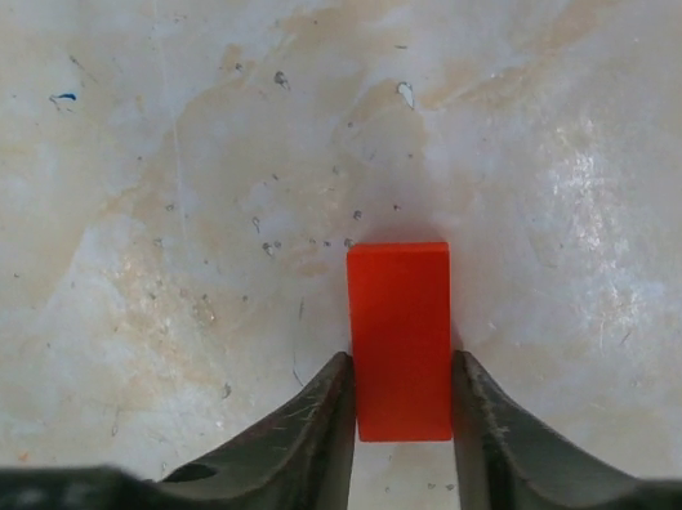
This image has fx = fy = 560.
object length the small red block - 5 centimeters
